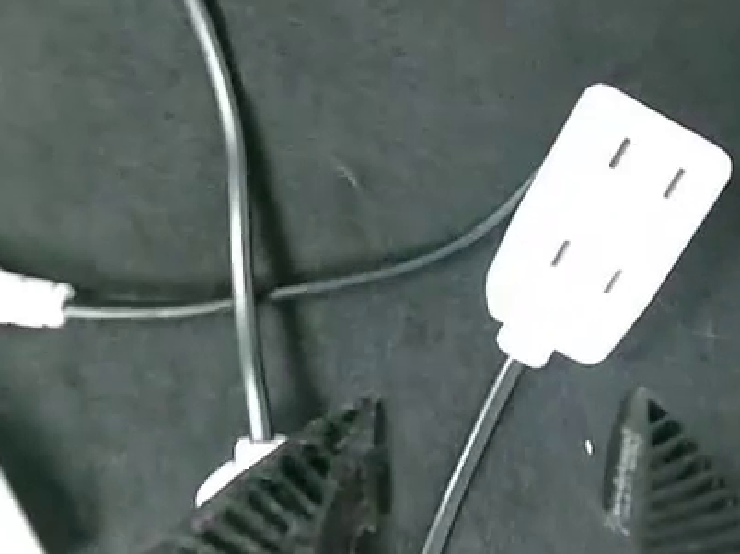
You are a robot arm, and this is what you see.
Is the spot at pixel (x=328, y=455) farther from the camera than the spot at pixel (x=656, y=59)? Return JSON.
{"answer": false}

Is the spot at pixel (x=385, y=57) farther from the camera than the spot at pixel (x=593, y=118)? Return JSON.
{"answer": true}

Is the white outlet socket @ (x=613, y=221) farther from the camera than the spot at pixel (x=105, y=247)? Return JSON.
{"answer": false}

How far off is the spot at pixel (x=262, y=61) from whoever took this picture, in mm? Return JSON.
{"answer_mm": 185}

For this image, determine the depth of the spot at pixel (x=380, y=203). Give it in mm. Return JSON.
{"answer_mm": 183}

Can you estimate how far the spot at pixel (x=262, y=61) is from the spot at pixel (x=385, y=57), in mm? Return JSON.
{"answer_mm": 27}

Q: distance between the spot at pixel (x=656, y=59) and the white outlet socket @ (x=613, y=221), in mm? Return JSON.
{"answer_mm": 40}

